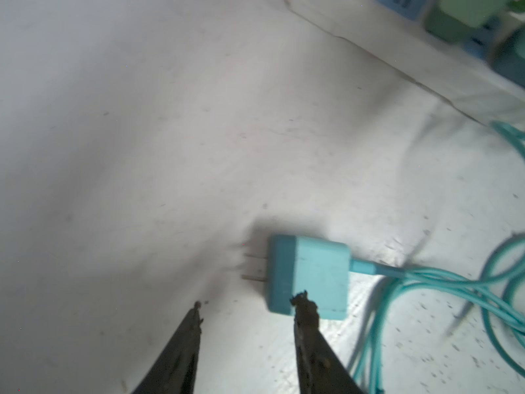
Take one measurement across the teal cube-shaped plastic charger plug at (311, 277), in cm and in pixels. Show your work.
Real size ~ 4.6 cm
Edges: (267, 274), (348, 280)
Size in the image = sqrt((348 - 267)**2 + (280 - 274)**2) = 81 px
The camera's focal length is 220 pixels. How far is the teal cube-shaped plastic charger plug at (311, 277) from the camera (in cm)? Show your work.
Depth = focal length * real size / size in the image = 220 * 4.6 / 81 = 12.5 cm
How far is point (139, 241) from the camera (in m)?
0.150
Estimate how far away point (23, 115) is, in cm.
16.3
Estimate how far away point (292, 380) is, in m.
0.139
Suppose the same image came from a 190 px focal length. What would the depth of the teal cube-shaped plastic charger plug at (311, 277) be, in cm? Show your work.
Depth = focal length * real size / size in the image = 190 * 4.6 / 81 = 10.8 cm
